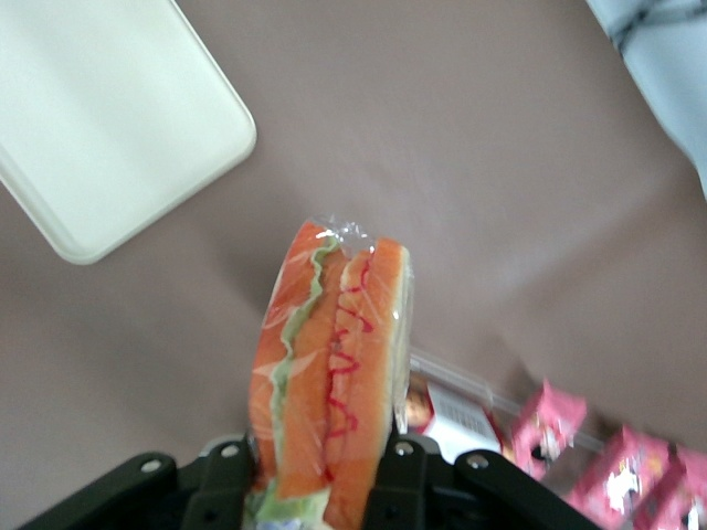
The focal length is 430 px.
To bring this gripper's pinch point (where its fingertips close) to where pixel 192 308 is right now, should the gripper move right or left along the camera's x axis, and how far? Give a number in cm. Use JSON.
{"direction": "left", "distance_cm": 18.1}

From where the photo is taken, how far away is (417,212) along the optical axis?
0.48 meters

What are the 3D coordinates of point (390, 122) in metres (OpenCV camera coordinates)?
(0.035, -0.159, 0.469)

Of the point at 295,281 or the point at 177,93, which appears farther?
the point at 177,93

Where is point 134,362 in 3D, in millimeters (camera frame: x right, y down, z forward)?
(-263, 114, 496)

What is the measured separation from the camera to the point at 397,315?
133mm

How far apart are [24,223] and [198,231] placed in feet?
0.64

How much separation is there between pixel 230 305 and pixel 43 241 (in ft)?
0.72

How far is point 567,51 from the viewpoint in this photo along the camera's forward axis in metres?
0.46

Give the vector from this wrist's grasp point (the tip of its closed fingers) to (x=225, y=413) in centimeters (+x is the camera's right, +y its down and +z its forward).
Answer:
(-14.8, 12.3, 35.0)

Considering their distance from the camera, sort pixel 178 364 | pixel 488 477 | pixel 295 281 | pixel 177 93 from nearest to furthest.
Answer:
1. pixel 488 477
2. pixel 295 281
3. pixel 177 93
4. pixel 178 364

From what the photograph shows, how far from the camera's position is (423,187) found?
1.571ft

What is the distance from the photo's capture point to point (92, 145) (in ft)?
1.52

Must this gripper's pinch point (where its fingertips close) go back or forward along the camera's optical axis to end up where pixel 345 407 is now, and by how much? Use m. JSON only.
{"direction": "back", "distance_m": 0.040}

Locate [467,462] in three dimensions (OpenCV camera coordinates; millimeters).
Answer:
(26, 47, 102)

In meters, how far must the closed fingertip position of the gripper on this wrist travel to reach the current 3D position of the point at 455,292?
0.36

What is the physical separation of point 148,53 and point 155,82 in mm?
30

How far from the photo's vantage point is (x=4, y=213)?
1.547 ft

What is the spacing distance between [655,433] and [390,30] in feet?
1.88

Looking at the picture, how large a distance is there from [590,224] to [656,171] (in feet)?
0.31

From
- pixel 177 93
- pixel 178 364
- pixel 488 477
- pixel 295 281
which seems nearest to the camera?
pixel 488 477

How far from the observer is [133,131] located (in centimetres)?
46.2

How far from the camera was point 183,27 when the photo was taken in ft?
1.48

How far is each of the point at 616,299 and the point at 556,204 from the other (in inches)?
5.40

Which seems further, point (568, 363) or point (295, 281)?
point (568, 363)

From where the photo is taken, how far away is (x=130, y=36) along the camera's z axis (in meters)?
0.45
